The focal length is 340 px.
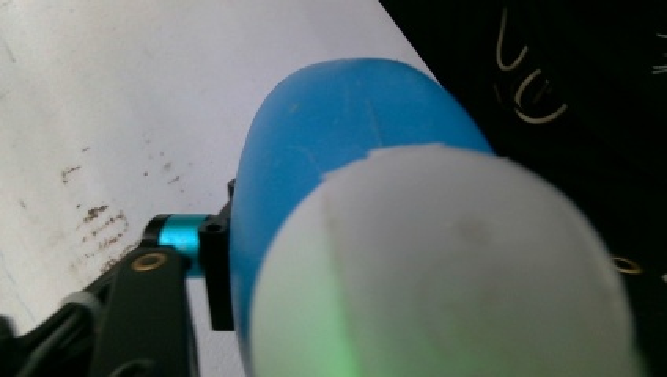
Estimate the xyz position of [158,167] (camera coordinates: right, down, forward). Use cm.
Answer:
(-11.6, -1.4, 22.4)

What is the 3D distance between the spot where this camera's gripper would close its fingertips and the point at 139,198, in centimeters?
17.5

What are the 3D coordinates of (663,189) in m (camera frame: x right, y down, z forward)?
(0.274, 0.001, 0.283)

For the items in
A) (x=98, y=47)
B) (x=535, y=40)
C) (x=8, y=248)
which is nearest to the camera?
(x=8, y=248)

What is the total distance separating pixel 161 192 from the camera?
22.2 cm

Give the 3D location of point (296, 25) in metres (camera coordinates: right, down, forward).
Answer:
(-0.026, -0.116, 0.241)

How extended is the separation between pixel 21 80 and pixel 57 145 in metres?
0.055

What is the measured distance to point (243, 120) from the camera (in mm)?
230

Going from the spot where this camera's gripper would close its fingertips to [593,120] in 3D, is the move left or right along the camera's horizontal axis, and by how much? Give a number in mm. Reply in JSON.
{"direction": "right", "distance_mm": 220}

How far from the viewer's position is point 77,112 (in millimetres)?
230

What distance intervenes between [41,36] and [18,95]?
45mm

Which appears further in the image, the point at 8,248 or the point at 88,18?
the point at 88,18

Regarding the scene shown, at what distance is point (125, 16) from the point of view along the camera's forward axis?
9.50 inches

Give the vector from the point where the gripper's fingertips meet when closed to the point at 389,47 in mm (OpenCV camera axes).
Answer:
(29, -101, 129)

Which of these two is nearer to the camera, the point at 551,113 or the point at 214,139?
the point at 214,139

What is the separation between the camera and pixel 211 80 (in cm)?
23.4

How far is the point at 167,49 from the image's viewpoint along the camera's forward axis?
237mm

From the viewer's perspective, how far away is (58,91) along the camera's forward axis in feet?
0.761

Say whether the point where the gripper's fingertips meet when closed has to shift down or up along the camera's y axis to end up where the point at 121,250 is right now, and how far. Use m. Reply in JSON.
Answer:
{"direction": "down", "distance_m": 0.038}

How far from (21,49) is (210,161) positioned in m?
0.158

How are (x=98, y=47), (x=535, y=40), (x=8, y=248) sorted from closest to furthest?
(x=8, y=248) → (x=98, y=47) → (x=535, y=40)

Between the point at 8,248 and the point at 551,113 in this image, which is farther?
the point at 551,113

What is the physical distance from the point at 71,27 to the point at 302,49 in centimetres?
16.5

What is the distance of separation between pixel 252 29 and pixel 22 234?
0.202 meters

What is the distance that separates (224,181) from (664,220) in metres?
0.354

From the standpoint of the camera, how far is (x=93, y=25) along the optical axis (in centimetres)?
24.0

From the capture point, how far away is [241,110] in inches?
9.10
